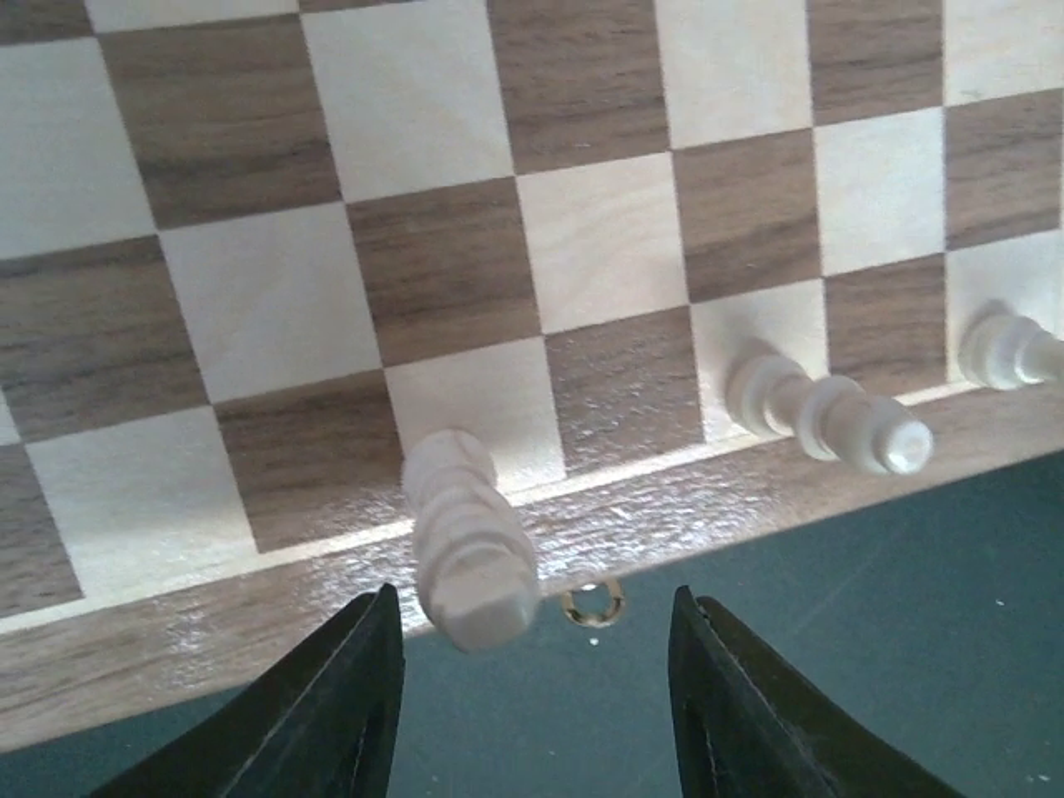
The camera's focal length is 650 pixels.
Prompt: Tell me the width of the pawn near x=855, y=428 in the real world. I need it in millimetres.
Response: 15 millimetres

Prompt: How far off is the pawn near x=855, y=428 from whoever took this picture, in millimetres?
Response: 104 millimetres

